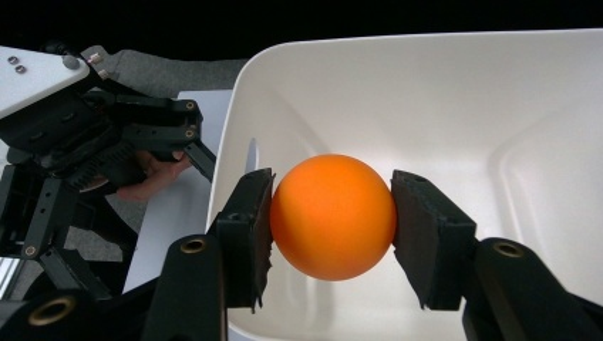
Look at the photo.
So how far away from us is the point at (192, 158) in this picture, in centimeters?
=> Approx. 20.6 centimeters.
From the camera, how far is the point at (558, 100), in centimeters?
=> Approx. 24.4 centimeters.
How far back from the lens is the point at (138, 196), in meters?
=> Approx. 0.265 meters.
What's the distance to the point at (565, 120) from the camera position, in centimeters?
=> Approx. 25.0 centimeters.
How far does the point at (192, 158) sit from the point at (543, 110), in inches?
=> Approx. 11.1 inches.
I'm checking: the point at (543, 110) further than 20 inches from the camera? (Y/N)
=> N.
